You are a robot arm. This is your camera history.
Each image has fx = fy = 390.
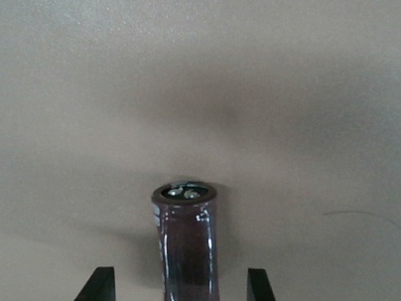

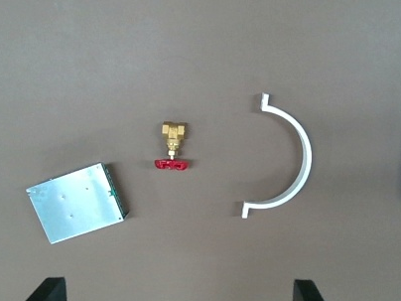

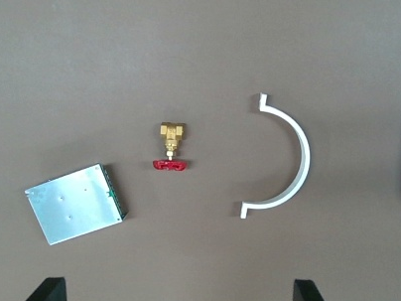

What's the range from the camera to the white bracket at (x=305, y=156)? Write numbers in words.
fifty-nine centimetres

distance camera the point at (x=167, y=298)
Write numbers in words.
sixty-seven centimetres

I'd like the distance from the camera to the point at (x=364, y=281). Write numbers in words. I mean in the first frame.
twenty centimetres

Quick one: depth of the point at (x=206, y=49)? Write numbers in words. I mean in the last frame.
fifty-nine centimetres

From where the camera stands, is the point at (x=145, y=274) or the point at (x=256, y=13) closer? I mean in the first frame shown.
the point at (x=256, y=13)

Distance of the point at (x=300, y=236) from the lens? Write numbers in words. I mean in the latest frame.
sixty-four centimetres

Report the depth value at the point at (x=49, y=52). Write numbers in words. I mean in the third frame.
sixty centimetres

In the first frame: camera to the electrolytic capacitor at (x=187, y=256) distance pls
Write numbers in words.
sixteen centimetres

